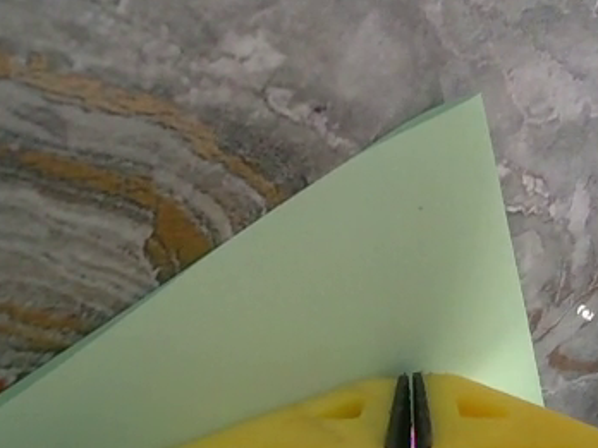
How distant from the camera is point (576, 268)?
111 millimetres

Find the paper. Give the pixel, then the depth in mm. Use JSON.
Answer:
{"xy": [358, 278], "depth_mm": 82}

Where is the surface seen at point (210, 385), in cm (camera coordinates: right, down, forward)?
(-0.9, 1.7, 7.5)

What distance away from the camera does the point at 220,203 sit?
0.069 meters

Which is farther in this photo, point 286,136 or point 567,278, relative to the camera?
point 567,278

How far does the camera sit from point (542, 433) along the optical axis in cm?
7.0

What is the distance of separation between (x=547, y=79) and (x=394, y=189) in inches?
1.18

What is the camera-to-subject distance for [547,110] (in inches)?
3.64

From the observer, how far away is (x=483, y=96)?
0.085 metres

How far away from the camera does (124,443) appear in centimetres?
7.2

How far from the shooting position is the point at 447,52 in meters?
0.079

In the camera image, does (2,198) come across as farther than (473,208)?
No

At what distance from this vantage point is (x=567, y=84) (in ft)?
0.305

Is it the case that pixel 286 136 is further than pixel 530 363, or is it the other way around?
pixel 530 363

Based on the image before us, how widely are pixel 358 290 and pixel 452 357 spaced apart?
24mm

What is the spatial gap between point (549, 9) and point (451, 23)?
0.018m

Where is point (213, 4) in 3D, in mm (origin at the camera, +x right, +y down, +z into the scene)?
(-8, -20, 62)

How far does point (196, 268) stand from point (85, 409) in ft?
0.053
